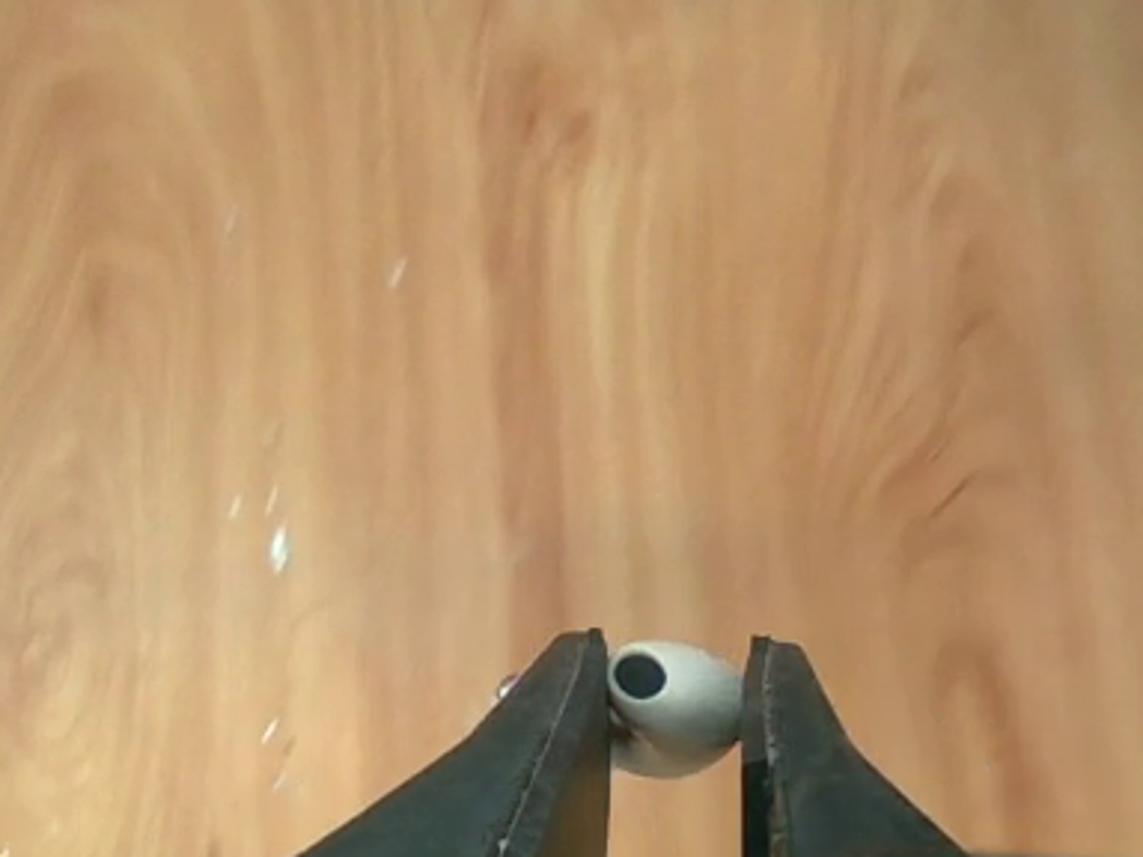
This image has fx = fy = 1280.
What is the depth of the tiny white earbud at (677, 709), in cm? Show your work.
Real size ≈ 1.2 cm
Edges: (614, 709), (739, 709)
Apparent size = 739 − 614 = 125 px
Distance from the camera = focal length × real size ÷ apparent size = 1280 × 1.2 ÷ 125 = 12.3 cm
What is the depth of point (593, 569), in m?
0.279
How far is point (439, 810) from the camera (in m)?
0.094
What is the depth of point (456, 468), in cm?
28.2
